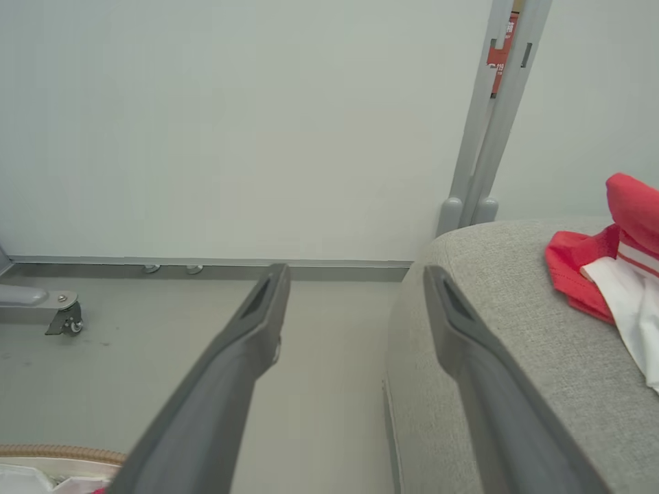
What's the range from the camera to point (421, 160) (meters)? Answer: 0.595 m
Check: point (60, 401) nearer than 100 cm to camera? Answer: yes
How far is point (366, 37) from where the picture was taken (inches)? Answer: 19.1 in
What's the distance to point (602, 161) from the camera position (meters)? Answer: 0.582 m
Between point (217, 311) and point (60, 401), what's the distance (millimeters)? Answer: 294 mm
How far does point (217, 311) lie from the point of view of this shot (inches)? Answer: 28.4 in
